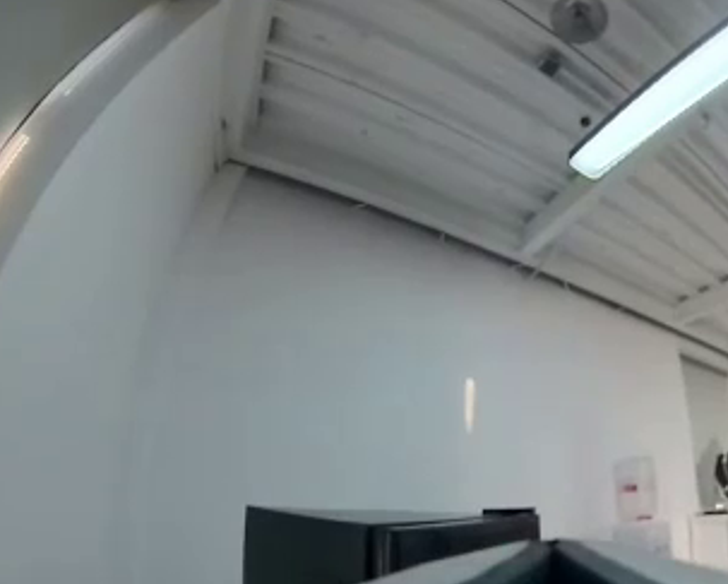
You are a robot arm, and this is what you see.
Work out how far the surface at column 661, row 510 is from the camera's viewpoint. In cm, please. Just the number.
177
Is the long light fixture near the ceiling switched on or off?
The light fixture is switched on.
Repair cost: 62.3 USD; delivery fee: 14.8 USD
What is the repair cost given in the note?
The repair cost is 62.3 USD.
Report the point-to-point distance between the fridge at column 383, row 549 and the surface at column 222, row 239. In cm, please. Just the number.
199
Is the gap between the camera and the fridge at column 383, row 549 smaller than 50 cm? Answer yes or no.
Yes
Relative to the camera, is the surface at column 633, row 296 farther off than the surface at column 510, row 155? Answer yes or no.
Yes
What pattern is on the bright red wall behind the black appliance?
The wall is plain white, not red.
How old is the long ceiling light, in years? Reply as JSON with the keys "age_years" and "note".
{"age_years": null, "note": "The photo can't show how old the light is."}
